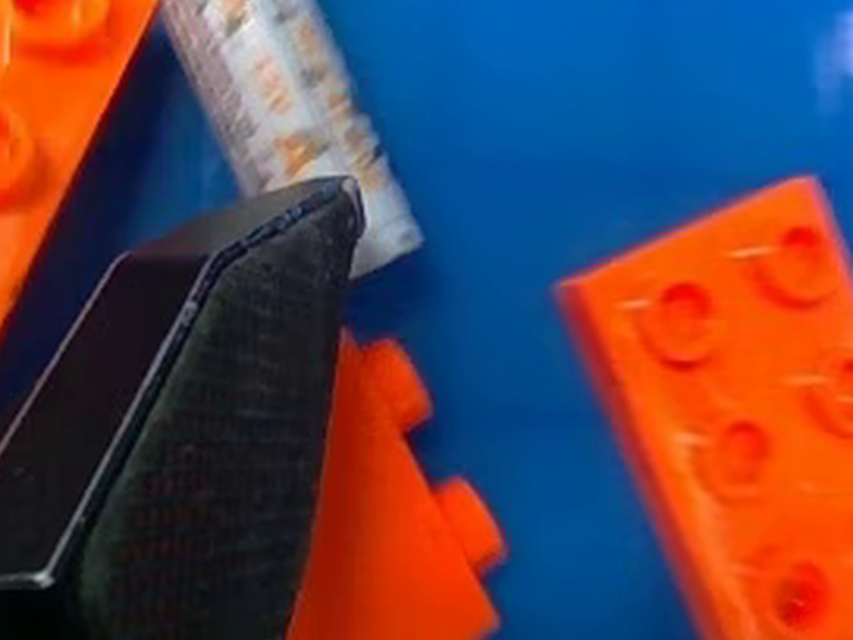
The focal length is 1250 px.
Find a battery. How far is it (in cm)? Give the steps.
Pixel: (252, 29)
Endpoints: (189, 74), (321, 16)
Apparent span = sqrt((321 - 189)^2 + (74 - 16)^2) = 144 px
True span: about 1.3 cm
Depth = focal length * true span / apparent span = 1250 * 1.3 / 144 = 11.3 cm
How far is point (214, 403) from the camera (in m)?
0.073
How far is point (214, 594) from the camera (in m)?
0.072
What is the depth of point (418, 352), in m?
0.124
